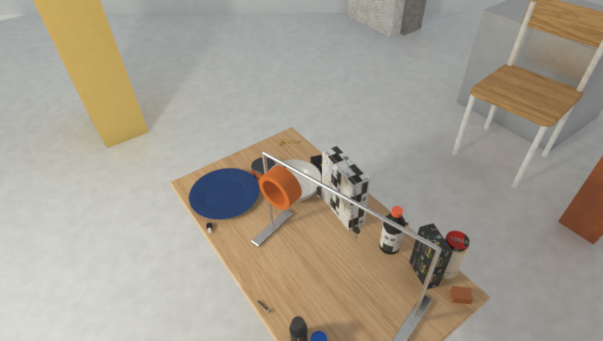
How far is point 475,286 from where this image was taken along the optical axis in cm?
106.5

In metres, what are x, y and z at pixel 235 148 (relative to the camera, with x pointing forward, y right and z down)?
(2.510, -0.419, -0.138)

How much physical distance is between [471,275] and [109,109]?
2.214m

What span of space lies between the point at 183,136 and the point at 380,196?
134.2cm

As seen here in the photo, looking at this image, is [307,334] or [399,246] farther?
[399,246]

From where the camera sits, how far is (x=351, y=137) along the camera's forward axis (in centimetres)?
256.5

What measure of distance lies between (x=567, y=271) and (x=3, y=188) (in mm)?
3031

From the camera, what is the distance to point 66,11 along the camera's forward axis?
1990 millimetres

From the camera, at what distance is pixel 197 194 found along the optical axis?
132.1 cm

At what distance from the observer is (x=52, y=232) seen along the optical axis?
2.058 meters

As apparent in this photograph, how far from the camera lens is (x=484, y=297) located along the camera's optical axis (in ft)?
3.420

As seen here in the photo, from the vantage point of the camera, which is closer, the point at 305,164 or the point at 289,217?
the point at 289,217

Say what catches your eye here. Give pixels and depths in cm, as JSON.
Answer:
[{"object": "jar", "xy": [458, 253], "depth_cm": 99.5}, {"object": "bottle", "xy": [391, 233], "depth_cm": 107.8}, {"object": "plate", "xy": [224, 193], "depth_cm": 133.1}]

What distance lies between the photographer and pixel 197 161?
2431mm

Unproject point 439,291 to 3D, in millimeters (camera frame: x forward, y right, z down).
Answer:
(1057, 371, 325)

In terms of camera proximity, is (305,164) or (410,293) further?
(305,164)

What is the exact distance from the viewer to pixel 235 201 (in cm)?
130.4

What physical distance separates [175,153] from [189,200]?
4.211 ft
